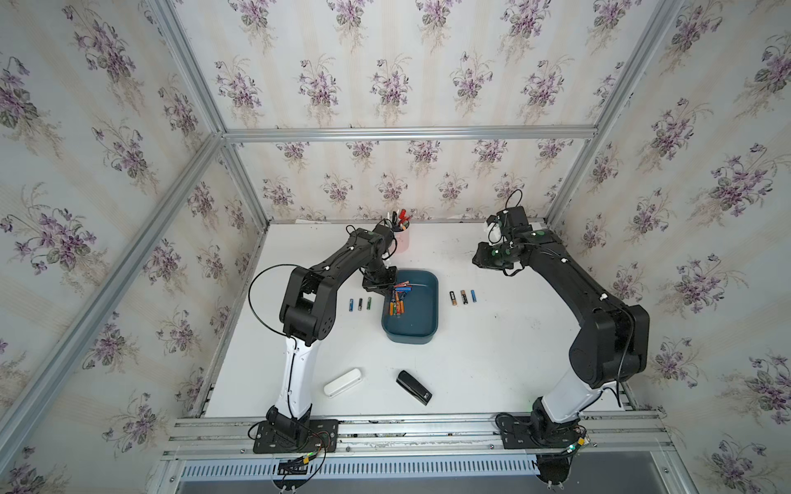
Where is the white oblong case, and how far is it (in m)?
(333, 387), 0.793 m
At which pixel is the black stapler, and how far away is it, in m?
(417, 392), 0.786 m
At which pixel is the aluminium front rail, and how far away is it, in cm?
(640, 434), 75.5 cm
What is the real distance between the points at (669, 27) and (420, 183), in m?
0.77
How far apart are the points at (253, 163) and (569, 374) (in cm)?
110.3
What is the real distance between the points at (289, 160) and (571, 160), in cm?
98.8
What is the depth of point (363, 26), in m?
0.78
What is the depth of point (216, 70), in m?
0.83
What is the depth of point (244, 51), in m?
0.79
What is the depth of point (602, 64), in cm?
83.9
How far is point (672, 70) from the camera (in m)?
0.74
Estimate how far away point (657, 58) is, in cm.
77.5
